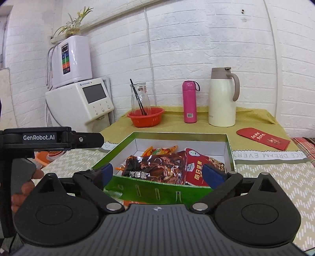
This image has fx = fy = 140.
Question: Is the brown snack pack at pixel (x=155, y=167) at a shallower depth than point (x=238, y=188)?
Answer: no

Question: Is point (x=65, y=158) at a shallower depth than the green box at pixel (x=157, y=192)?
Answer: no

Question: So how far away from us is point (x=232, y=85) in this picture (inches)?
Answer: approx. 21.9 in

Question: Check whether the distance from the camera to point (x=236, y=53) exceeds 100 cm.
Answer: no

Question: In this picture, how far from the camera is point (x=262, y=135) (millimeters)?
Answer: approx. 470 mm

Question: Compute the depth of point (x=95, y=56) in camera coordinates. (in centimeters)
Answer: approx. 84.0 cm

